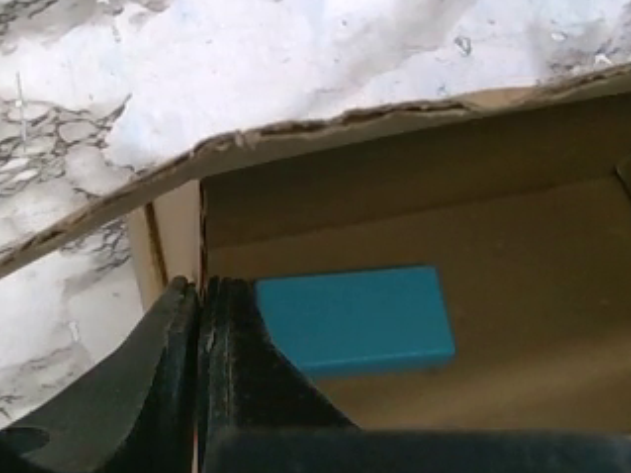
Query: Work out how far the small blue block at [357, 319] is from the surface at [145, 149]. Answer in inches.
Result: 3.6 inches
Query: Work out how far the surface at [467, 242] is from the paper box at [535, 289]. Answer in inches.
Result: 1.1 inches
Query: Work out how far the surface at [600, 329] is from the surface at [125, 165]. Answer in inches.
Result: 6.6 inches
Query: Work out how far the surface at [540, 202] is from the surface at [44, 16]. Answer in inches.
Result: 7.5 inches
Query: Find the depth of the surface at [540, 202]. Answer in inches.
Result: 11.0 inches
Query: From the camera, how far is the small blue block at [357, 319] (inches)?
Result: 9.5 inches
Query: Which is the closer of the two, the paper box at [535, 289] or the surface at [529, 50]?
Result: the paper box at [535, 289]
